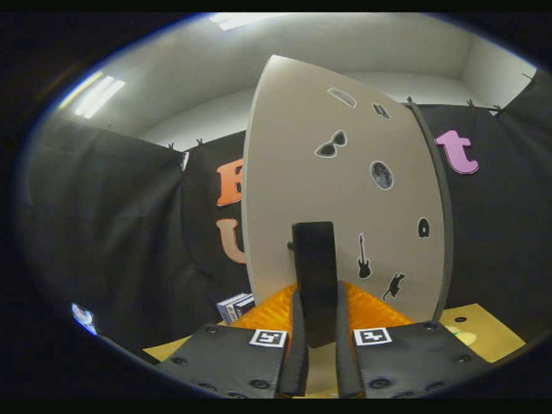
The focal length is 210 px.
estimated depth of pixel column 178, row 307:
94.7 centimeters
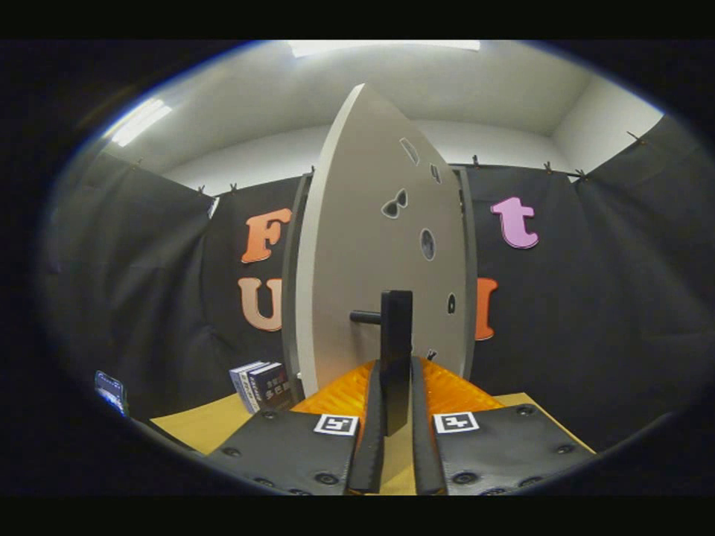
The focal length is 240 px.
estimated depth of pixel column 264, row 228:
103.5 centimeters
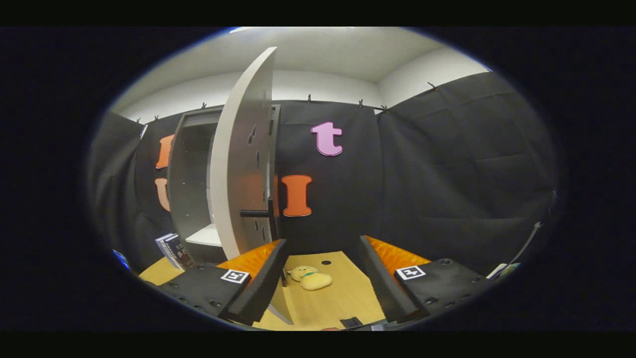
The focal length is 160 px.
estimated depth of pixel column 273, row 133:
48.7 centimeters
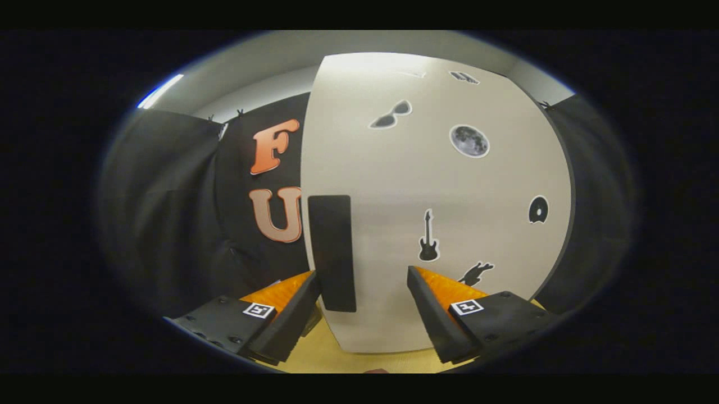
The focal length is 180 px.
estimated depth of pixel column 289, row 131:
68.1 centimeters
